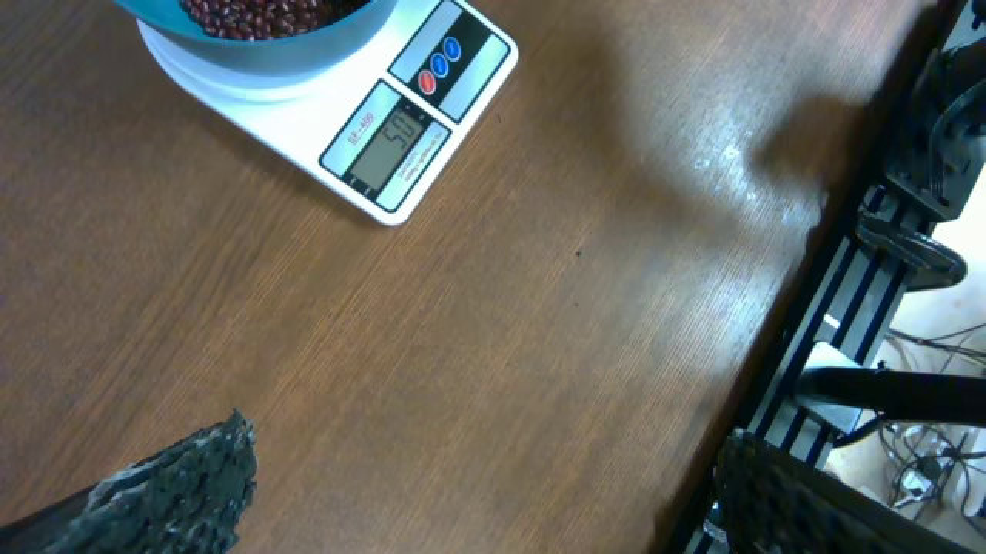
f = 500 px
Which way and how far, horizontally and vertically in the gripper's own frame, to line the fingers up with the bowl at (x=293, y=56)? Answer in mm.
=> Left: 100mm, then up: 62mm.
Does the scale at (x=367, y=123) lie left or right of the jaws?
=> Left.
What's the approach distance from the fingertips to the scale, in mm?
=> Approx. 249mm.
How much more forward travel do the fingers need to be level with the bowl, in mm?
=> Approx. 201mm.
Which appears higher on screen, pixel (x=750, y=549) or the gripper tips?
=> The gripper tips.
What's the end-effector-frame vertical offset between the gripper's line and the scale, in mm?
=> Up: 21mm.
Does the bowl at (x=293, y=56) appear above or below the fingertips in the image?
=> Above.
